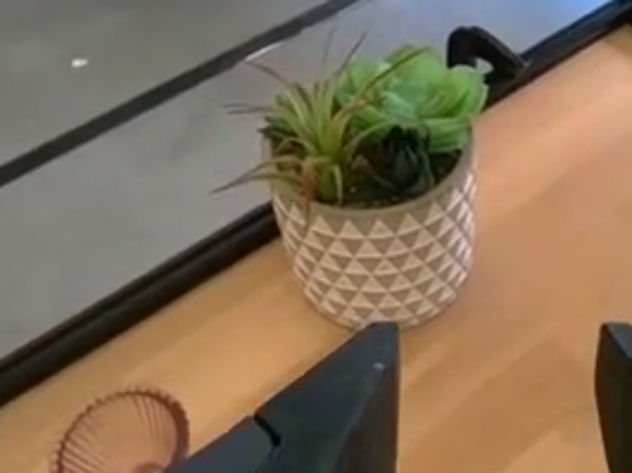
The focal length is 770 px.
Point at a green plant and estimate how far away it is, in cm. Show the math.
Location: (367, 129)
Edge pixels: (262, 125), (471, 125)
Span in the image = 471 − 262 = 209 px
Physical span ≈ 12.2 cm
Distance = focal length × physical span ÷ span in the image = 770 × 12.2 ÷ 209 = 44.9 cm
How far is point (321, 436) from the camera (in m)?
0.070
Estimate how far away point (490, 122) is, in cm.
65.9
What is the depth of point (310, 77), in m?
2.110
